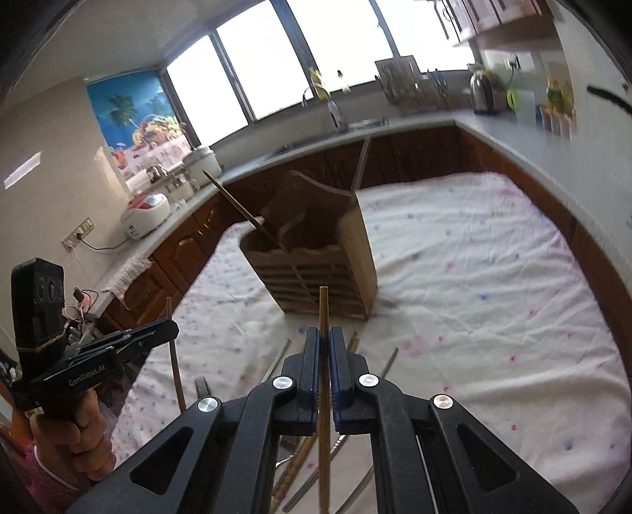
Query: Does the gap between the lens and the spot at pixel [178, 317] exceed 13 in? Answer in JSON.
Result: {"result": true}
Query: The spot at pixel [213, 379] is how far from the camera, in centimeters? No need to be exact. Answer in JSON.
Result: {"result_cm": 31}
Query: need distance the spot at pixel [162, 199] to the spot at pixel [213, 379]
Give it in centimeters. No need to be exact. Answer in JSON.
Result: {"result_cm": 134}
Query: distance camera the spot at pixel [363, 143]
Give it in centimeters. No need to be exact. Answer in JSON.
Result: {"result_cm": 111}
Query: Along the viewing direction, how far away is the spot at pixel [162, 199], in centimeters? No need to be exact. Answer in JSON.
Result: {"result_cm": 120}
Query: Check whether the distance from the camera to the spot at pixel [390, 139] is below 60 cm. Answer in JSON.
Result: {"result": false}
